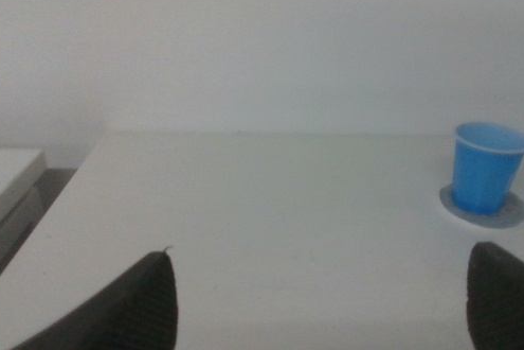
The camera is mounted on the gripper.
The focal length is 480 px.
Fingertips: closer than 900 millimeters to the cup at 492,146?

yep

